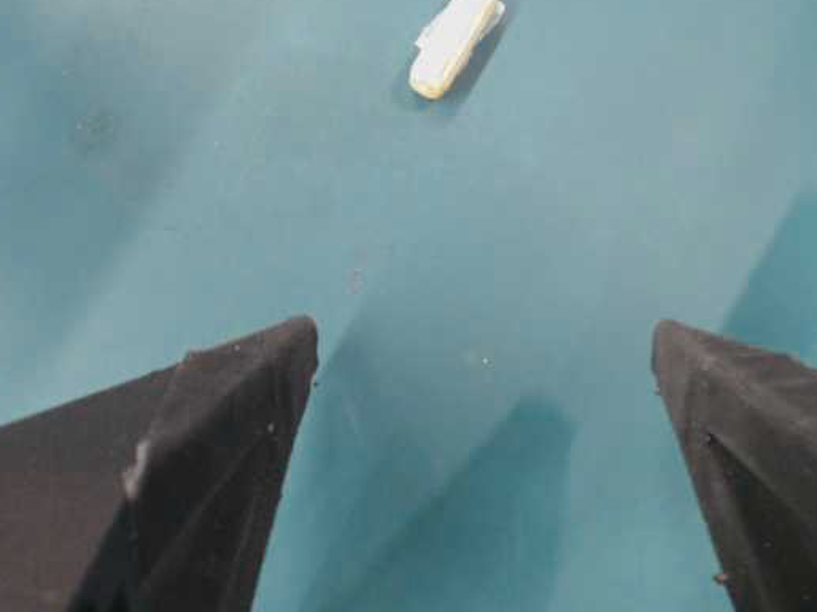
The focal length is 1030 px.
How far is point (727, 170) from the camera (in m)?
0.200
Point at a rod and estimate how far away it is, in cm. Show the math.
Position in the image: (455, 34)
Edge pixels: (429, 21), (476, 51)
Apparent span = √((476 - 429)² + (51 - 21)²) = 56 px
Physical span ≈ 1.0 cm
Depth = focal length × physical span / apparent span = 1030 × 1.0 / 56 = 18.4 cm
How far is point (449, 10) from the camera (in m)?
0.192
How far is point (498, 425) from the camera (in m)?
0.183
